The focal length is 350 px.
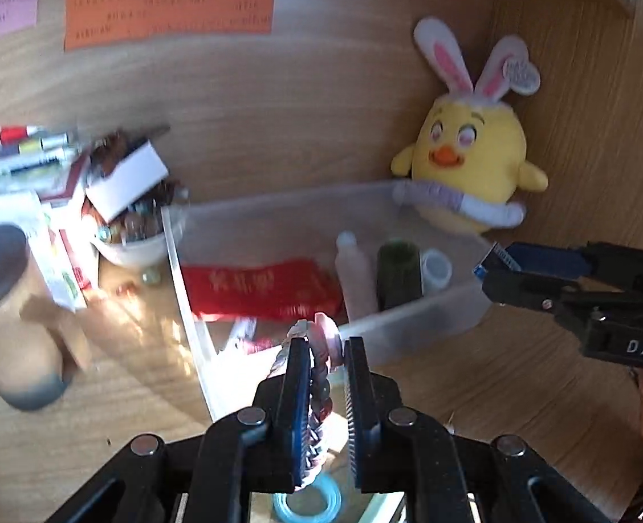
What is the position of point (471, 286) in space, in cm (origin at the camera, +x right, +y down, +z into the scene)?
(11.2, 1.9, 24.4)

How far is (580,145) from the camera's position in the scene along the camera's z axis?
12.74 inches

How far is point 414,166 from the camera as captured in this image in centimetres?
42.8

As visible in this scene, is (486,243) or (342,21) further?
(342,21)

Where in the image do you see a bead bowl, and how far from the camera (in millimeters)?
(130, 240), 269 millimeters

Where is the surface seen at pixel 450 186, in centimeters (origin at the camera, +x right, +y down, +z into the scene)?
(14.6, -8.5, 37.3)

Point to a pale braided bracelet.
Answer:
(315, 394)

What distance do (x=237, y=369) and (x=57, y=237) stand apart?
191 mm

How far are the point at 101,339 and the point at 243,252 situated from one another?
0.154m

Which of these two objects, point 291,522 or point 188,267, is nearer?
point 291,522

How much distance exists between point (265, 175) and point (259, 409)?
1.178 feet

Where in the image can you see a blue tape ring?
(309, 508)

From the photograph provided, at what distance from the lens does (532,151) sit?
15.37 inches

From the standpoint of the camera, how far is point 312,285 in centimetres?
28.3

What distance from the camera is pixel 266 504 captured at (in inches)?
6.90

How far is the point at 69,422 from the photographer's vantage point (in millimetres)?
186

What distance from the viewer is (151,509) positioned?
0.049 metres

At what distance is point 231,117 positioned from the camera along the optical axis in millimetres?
346

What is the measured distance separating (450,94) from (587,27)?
0.705 ft

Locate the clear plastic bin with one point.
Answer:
(432, 314)

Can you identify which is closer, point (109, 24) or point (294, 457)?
point (294, 457)
